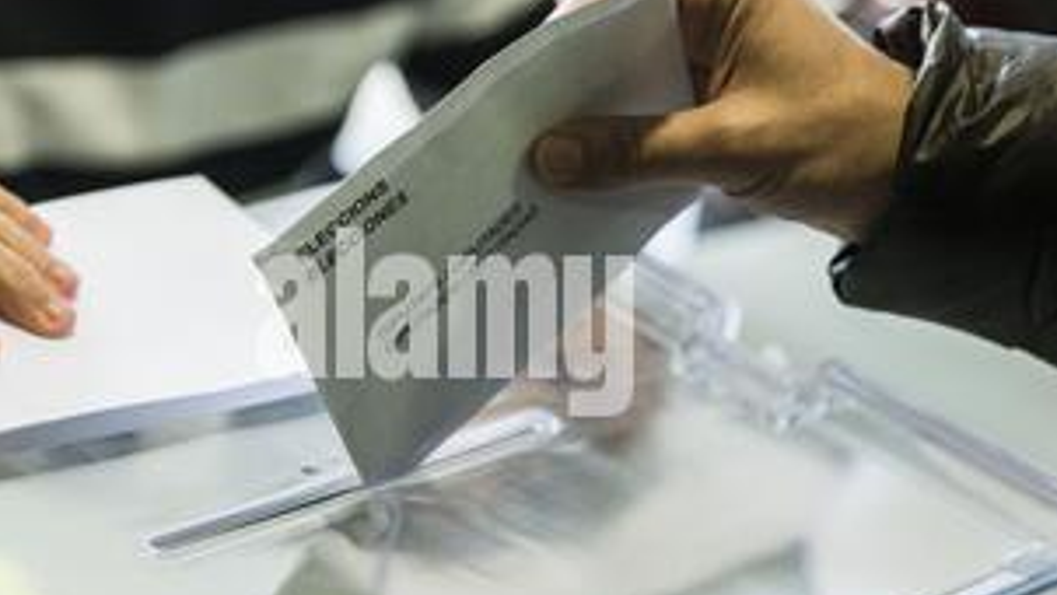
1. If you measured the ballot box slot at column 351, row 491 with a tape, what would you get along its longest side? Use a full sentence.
The estimated length of the ballot box slot at column 351, row 491 is 0.18 m.
